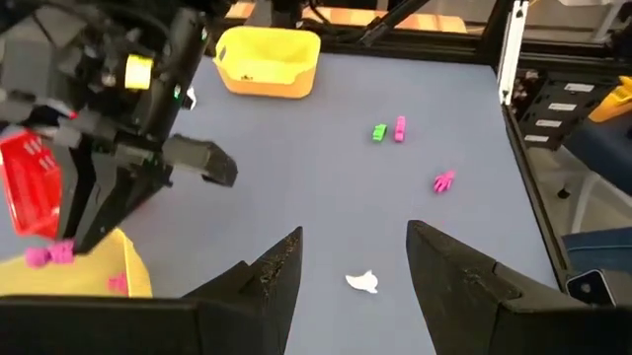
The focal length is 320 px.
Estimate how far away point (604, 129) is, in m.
0.954
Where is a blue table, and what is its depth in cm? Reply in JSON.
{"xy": [326, 168], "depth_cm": 41.8}
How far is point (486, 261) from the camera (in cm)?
7.3
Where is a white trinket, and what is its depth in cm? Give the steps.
Location: (362, 282)
Opposite edges: (348, 282), (377, 282)
Apparent size = 377 − 348 = 29 px
Physical size ≈ 2.9 cm
Distance = focal length × physical size / apparent size = 320 × 2.9 / 29 = 32.0 cm
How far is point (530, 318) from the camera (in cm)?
5.0
